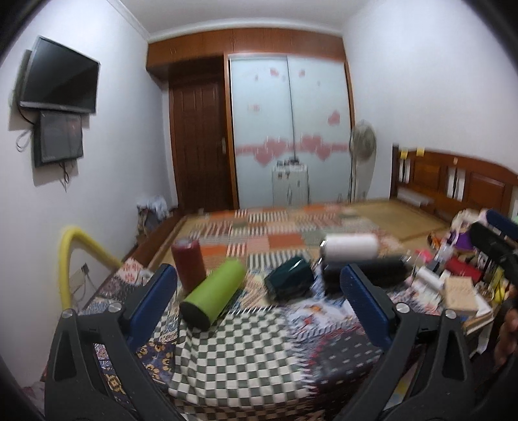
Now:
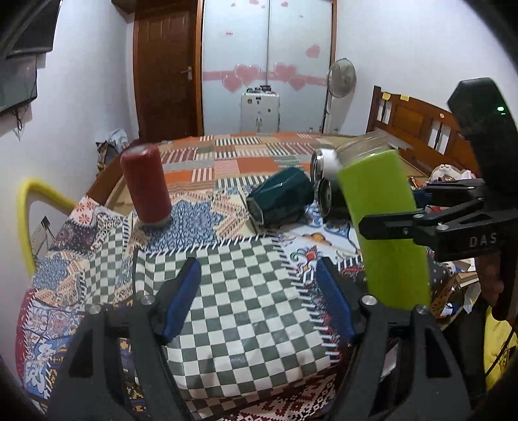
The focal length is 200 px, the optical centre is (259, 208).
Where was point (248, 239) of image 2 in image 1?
[264, 308]
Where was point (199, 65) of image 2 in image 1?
[231, 138]
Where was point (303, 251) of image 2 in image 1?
[303, 318]
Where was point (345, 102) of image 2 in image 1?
[369, 164]
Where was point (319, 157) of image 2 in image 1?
[323, 244]
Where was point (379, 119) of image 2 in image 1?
[400, 179]
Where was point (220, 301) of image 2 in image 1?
[237, 348]
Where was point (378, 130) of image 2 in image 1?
[401, 189]
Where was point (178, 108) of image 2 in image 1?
[214, 179]
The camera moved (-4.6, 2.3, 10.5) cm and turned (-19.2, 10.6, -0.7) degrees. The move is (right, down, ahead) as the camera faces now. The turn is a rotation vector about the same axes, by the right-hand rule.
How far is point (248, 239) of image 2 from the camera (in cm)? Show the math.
Match in image 1: (264, 308)
Lens distortion: too large to triangulate
Depth ≈ 27.1 cm
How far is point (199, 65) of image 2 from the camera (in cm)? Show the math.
Match in image 1: (231, 138)
Lens distortion: too large to triangulate
Depth ≈ 152.6 cm
